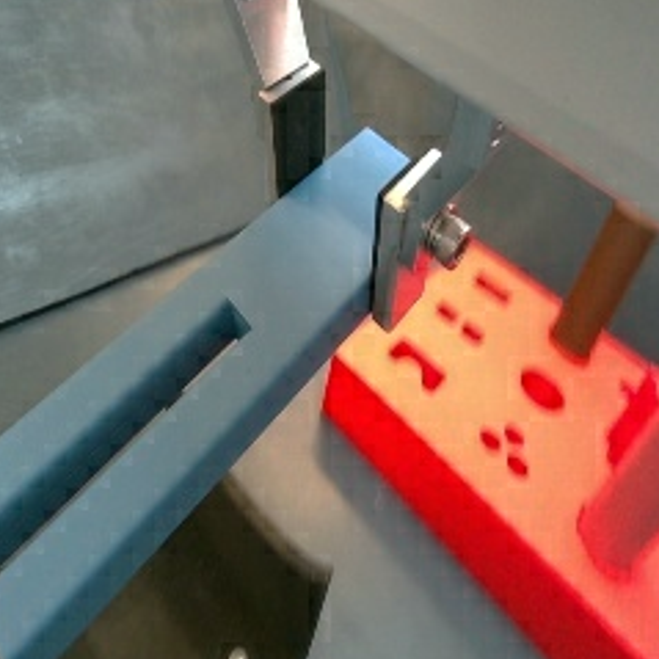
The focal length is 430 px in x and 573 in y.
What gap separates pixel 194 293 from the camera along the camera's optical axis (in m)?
0.120

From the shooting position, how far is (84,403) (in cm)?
10.3

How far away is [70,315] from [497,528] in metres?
0.342

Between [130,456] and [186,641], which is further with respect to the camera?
[186,641]

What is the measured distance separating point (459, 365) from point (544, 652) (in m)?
0.149

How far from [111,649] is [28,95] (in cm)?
33.5

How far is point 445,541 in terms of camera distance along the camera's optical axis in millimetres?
291

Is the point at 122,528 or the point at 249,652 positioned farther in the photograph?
the point at 249,652

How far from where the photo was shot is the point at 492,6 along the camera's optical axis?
6.3 centimetres

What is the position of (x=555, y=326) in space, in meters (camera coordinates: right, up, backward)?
(0.197, 0.002, -0.377)

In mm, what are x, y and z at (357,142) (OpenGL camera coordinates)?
(10, 50, -152)

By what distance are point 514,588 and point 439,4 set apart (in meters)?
0.268

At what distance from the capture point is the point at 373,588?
0.265m

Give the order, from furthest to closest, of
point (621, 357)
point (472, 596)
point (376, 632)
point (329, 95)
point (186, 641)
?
point (329, 95), point (621, 357), point (472, 596), point (376, 632), point (186, 641)

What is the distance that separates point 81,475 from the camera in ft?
0.344

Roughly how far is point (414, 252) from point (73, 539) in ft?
0.310

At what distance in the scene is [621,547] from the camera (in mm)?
239

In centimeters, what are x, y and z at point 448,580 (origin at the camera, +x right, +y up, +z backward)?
(7.7, -12.3, -27.9)

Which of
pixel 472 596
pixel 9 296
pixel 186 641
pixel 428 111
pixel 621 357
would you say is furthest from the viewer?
pixel 428 111

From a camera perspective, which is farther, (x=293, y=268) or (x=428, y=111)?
(x=428, y=111)

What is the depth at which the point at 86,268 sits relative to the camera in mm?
365

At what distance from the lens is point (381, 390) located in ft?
0.979

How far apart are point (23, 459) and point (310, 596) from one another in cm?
13.4
